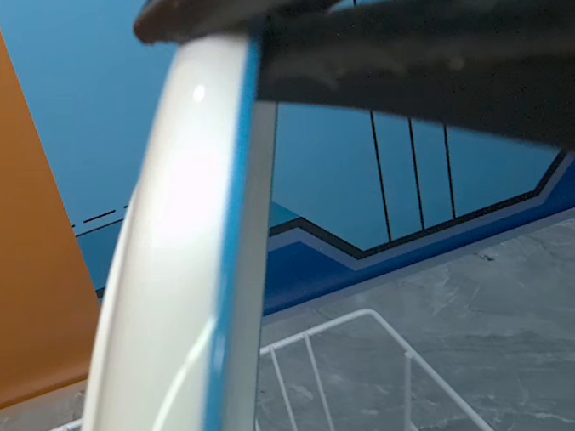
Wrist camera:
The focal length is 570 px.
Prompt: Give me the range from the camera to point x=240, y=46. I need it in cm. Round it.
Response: 8 centimeters.

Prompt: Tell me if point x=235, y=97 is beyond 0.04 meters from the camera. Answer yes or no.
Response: Yes.

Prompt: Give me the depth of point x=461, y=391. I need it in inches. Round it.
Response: 21 inches.

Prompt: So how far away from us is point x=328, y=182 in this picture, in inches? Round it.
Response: 25 inches.

